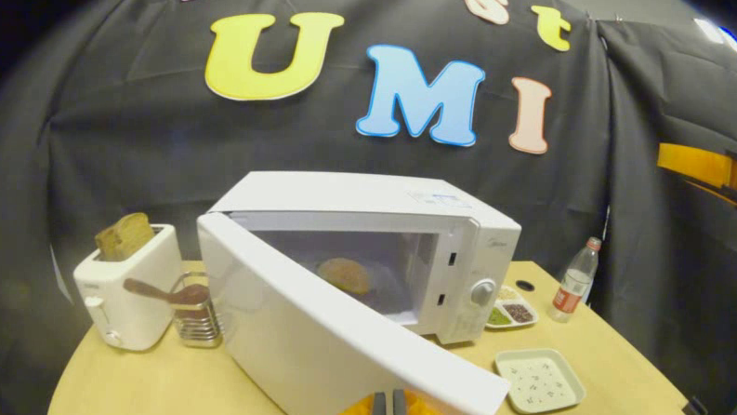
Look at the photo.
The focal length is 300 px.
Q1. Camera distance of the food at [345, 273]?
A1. 21.8 in

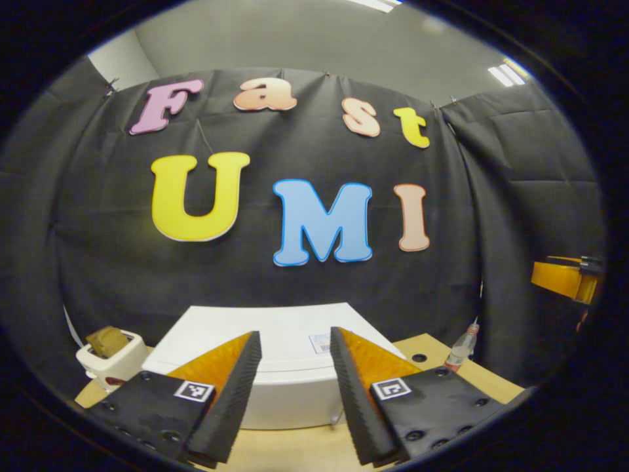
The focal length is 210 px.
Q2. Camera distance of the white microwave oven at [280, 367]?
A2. 10.1 in

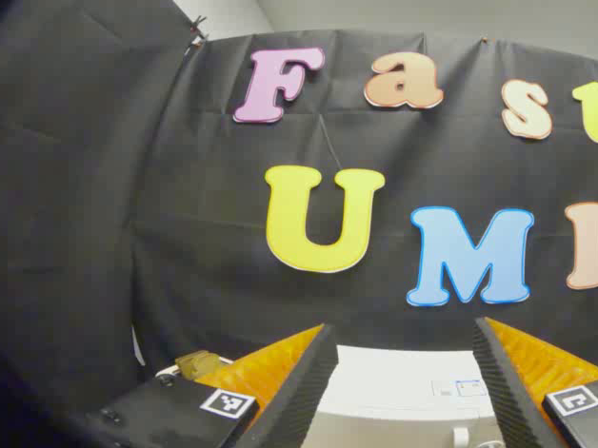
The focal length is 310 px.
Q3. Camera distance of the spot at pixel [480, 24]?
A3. 64.0 in

